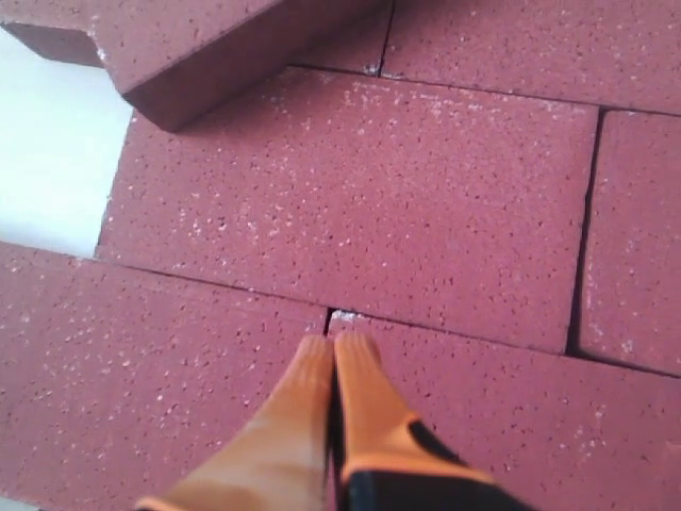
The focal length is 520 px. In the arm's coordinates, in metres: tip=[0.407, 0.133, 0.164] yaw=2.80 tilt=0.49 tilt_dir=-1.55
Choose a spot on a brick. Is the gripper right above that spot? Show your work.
Brick: pixel (632, 270)
Spot straight below the gripper: (383, 329)
Offset right in the image ~ 0.112 m
Offset up in the image ~ 0.029 m
Image right, in the arm's axes = (cos(yaw), sin(yaw)) = (cos(2.80), sin(2.80)) = (-0.942, 0.335)
Image up, in the arm's axes = (-sin(yaw), cos(yaw)) = (-0.335, -0.942)
Move = offset right * image right + offset up * image up = 0.112 * (-0.942, 0.335) + 0.029 * (-0.335, -0.942) = (-0.115, 0.010) m
New position = tip + move = (0.407, 0.133) + (-0.115, 0.010) = (0.292, 0.143) m
Distance to move = sqrt((-0.115)**2 + 0.010**2) = 0.115 m
Lined up (within 0.02 m)? 0.115 >= 0.02, so no
